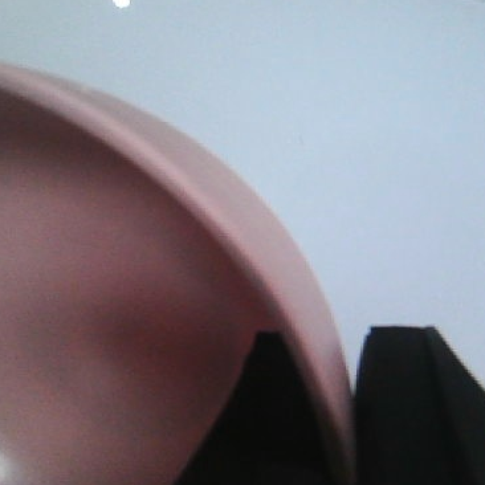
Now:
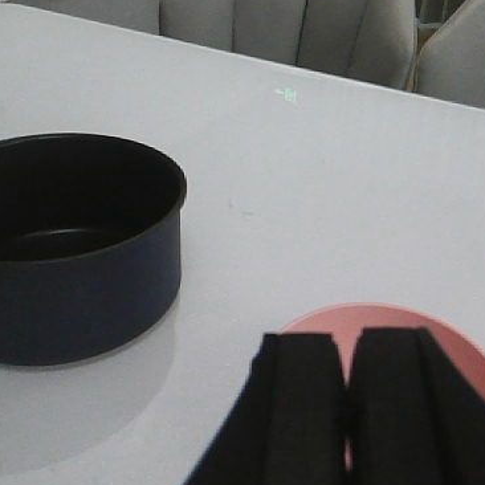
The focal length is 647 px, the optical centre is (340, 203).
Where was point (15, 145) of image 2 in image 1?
out of view
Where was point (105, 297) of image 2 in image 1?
out of view
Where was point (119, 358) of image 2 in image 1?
out of view
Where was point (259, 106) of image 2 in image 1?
[212, 45]
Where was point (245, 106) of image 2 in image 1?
[194, 46]
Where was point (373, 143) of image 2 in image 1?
[370, 112]
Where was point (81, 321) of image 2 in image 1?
out of view
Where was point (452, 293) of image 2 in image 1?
hidden
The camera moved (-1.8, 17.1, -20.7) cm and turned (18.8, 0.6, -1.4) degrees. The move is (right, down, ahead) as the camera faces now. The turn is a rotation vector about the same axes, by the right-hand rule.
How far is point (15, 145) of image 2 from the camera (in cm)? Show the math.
In image 1: out of view, so can't triangulate
Estimated depth ≈ 47.7 cm
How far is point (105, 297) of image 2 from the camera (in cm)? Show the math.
In image 1: out of view, so can't triangulate
Estimated depth ≈ 39.3 cm
